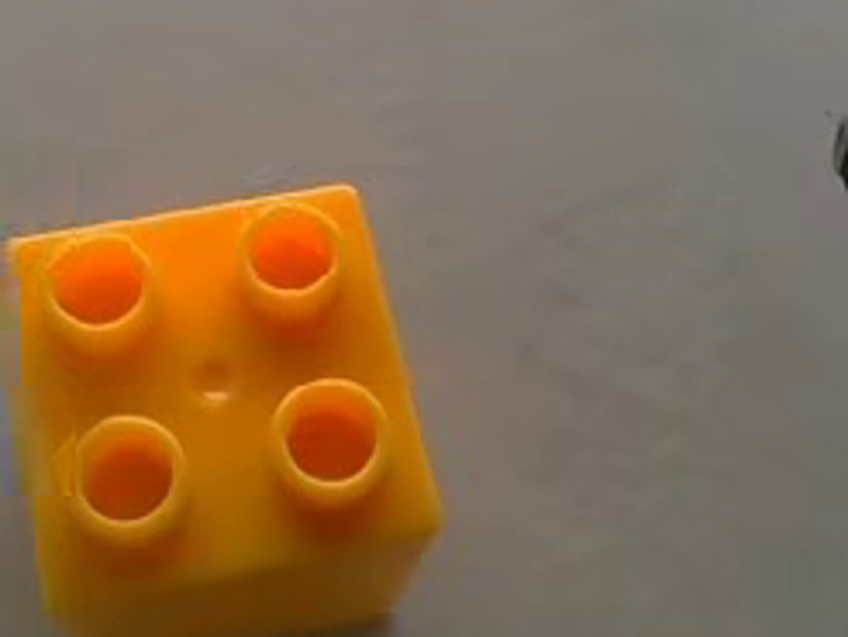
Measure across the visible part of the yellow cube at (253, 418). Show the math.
Real size ~ 3.4 cm
Endpoints: (20, 464), (412, 387)
Apparent size = sqrt((412 - 20)**2 + (464 - 387)**2) = 399 px
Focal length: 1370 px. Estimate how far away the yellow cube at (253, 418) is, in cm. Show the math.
Depth = focal length * real size / apparent size = 1370 * 3.4 / 399 = 11.7 cm
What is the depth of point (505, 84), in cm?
17.3
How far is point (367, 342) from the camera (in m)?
0.12
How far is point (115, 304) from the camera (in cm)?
11.9
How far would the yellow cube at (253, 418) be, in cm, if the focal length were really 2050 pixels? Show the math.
Depth = focal length * real size / apparent size = 2050 * 3.4 / 399 = 17.5 cm
